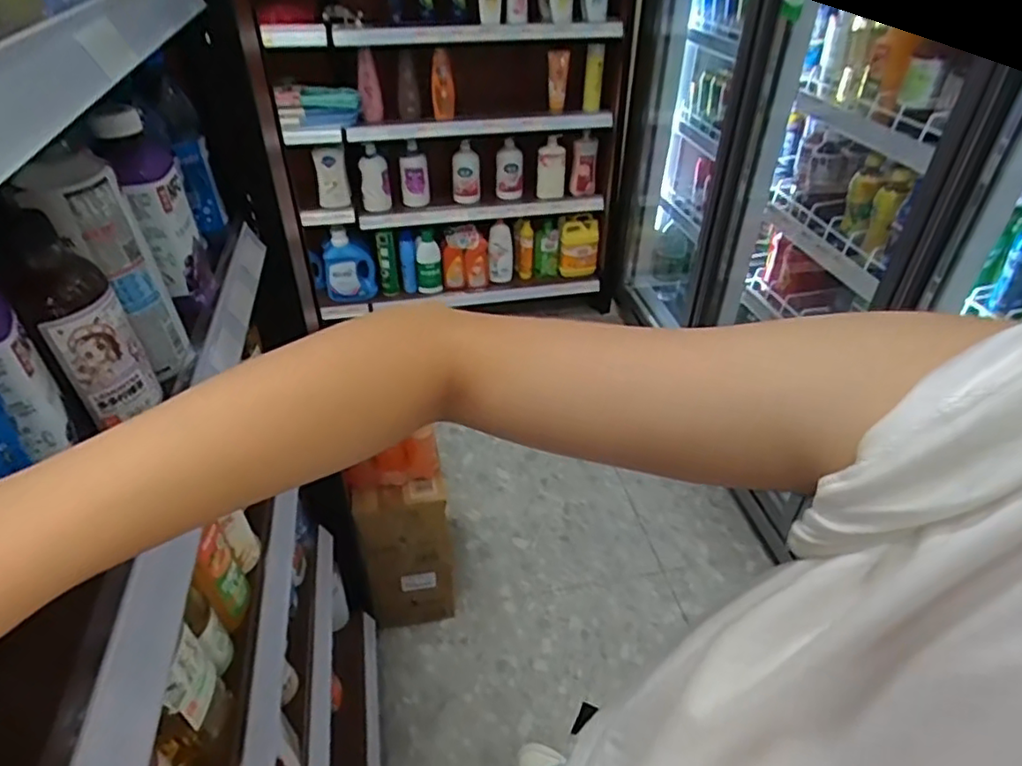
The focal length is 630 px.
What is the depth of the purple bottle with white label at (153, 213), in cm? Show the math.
Edge pixels: (107, 102), (211, 303)
Real size ~ 20.5 cm
Apparent size = sqrt((211 - 107)**2 + (303 - 102)**2) = 226 px
Distance = focal length * real size / apparent size = 630 * 20.5 / 226 = 57.1 cm
